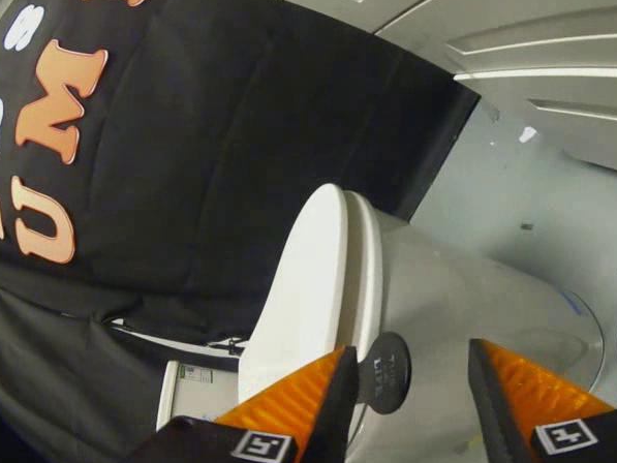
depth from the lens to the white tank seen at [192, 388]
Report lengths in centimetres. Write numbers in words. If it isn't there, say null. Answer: Fifty-six centimetres
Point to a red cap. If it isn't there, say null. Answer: null
